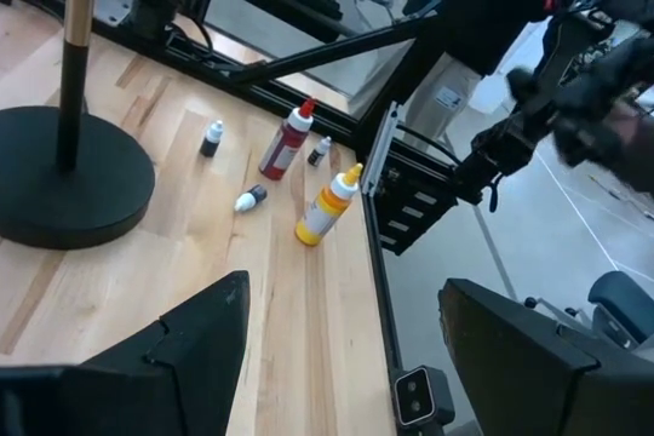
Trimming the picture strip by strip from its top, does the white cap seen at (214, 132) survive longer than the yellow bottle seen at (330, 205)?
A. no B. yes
A
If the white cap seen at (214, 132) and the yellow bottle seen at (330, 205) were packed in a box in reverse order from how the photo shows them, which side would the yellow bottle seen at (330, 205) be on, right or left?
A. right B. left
B
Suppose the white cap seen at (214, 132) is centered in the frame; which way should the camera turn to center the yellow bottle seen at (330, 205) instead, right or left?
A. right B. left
A
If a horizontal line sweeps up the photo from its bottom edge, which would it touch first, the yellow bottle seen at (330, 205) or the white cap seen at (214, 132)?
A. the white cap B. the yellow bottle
B
